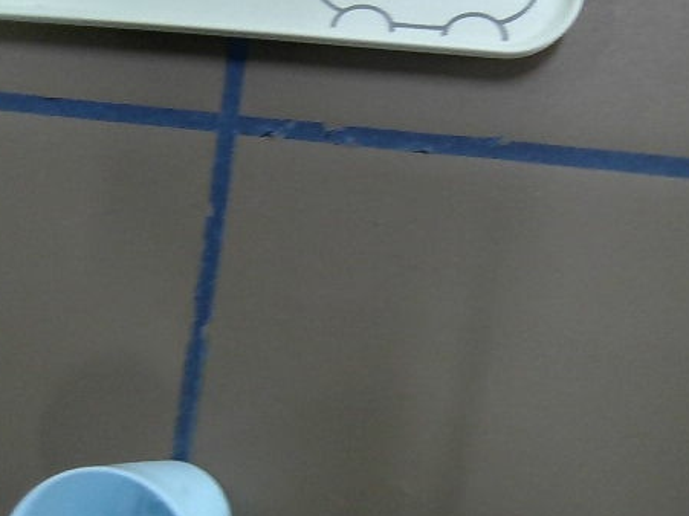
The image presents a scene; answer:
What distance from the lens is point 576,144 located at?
13.19 inches

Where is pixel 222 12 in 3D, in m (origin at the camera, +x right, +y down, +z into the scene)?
(-0.062, -0.124, 0.360)

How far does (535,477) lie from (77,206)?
0.257 metres

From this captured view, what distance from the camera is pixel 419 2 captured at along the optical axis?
350 millimetres

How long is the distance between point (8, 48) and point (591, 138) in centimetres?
29.9

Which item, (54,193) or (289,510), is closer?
(289,510)

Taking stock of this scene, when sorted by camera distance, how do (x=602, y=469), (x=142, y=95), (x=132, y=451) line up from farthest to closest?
1. (x=142, y=95)
2. (x=132, y=451)
3. (x=602, y=469)

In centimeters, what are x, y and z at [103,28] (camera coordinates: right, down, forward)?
(-12.5, -11.9, 36.8)

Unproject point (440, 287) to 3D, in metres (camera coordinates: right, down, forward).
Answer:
(0.045, 0.014, 0.333)

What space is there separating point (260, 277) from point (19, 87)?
0.163 meters

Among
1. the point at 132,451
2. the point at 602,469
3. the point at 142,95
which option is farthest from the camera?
the point at 142,95

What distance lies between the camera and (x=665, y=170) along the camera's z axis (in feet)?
1.081

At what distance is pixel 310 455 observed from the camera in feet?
1.080

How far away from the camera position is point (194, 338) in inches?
13.47

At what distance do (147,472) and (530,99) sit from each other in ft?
0.785

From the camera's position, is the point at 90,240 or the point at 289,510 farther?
the point at 90,240

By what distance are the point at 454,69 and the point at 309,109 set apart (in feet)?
0.240

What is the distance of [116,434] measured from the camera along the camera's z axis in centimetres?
34.0

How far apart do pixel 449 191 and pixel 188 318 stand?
0.461ft

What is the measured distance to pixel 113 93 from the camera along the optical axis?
0.363 metres

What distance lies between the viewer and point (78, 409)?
0.344 metres

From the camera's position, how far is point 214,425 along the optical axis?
336mm

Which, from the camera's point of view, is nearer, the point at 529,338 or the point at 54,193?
the point at 529,338
